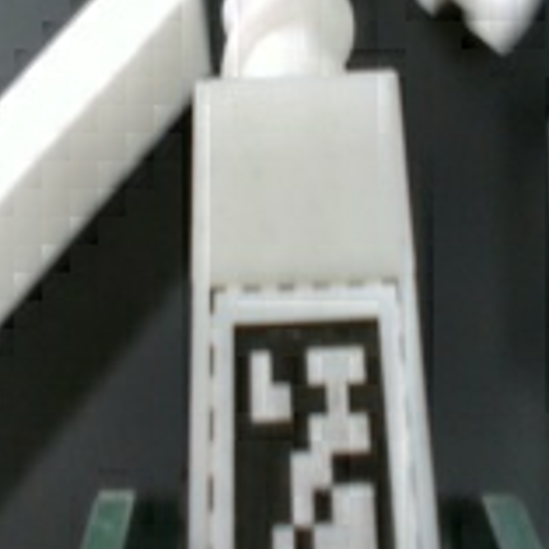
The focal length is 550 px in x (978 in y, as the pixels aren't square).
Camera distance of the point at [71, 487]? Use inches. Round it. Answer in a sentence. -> From the viewpoint of this photo, the point at [71, 487] is 7 inches away.
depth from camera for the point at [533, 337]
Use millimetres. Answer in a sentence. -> Seen from the camera, the point at [533, 337] lies at a depth of 182 millimetres.
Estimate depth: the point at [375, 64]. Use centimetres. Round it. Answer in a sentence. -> From where the picture was taken, the point at [375, 64] is about 21 centimetres away.
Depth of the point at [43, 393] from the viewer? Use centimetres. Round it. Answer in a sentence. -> From the lens, the point at [43, 393] is about 18 centimetres away.
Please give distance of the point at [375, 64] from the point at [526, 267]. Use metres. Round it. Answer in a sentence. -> The vector from the point at [375, 64] to the point at [526, 267] has a length of 0.07 metres.
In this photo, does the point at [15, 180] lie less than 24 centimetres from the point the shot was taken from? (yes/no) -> yes
